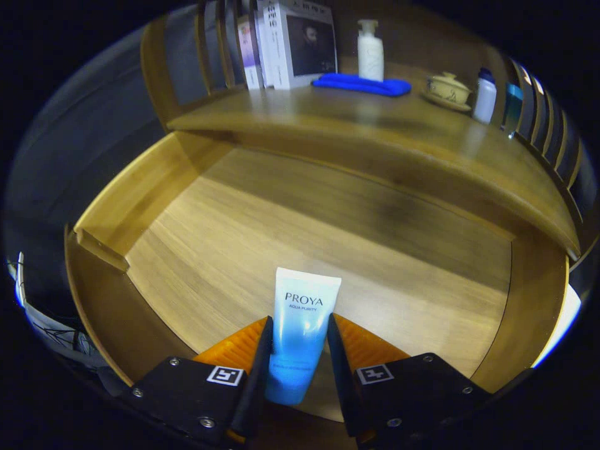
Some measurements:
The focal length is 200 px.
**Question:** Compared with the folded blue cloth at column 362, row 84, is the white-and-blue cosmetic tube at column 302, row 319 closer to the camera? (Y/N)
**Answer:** Y

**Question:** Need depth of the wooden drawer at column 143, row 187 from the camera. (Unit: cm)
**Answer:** Close to 21.2 centimeters.

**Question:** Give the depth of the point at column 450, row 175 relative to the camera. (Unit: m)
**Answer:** 0.101 meters from the camera.

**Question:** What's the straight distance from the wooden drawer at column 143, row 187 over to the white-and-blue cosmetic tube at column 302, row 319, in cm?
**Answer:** Around 26.5 centimeters.

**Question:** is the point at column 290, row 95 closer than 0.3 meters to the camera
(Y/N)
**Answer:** Y

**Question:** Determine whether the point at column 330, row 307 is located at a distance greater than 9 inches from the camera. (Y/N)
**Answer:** N

